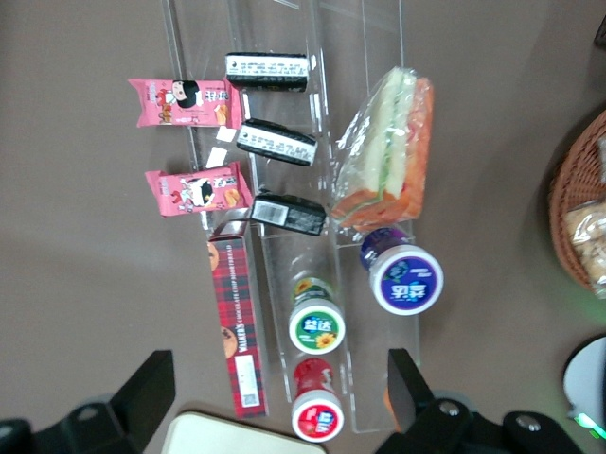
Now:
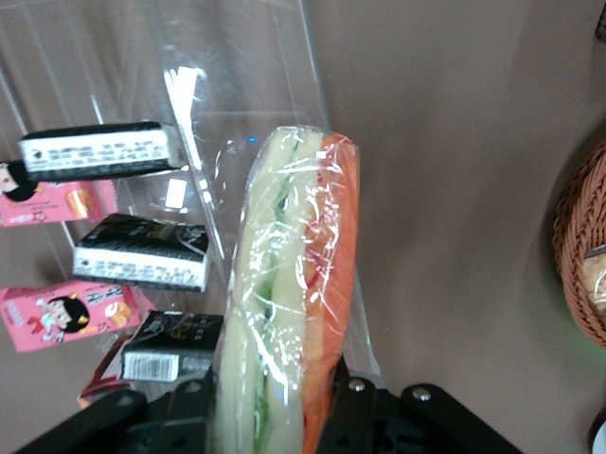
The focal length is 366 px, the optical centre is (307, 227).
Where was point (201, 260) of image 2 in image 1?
[314, 144]
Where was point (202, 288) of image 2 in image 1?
[310, 163]
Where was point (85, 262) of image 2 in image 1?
[246, 135]
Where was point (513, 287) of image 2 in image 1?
[514, 231]
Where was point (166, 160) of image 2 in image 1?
[305, 77]
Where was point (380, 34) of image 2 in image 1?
[435, 26]
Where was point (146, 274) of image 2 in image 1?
[279, 149]
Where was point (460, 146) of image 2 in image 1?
[484, 115]
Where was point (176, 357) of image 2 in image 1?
[286, 208]
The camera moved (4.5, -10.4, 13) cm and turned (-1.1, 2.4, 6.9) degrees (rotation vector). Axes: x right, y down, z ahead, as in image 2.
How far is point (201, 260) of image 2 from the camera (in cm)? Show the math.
Match in image 1: (314, 144)
Lens distortion: small
Corrected for the turn = (314, 144) rotated by (1.1, -2.4, -6.9) degrees = (288, 137)
Parallax in y = 137 − 260 = -123 px
Pixels from centre = 137 − 227 = -90 px
Depth = (focal length × move down − pixels from centre × move ahead) ÷ parallax = (366 × (-10.4) − (-90) × 13) ÷ (-123) = (-3806.4 − (-1170)) ÷ (-123) = -2636.4 ÷ (-123) = 21.4 cm
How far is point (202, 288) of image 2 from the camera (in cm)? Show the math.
Match in image 1: (310, 163)
Lens distortion: small
Corrected for the turn = (310, 163) rotated by (1.1, -2.4, -6.9) degrees = (287, 157)
Parallax in y = 157 − 288 = -131 px
Pixels from centre = 157 − 227 = -70 px
Depth = (focal length × move down − pixels from centre × move ahead) ÷ parallax = (366 × (-10.4) − (-70) × 13) ÷ (-131) = (-3806.4 − (-910)) ÷ (-131) = -2896.4 ÷ (-131) = 22.1 cm
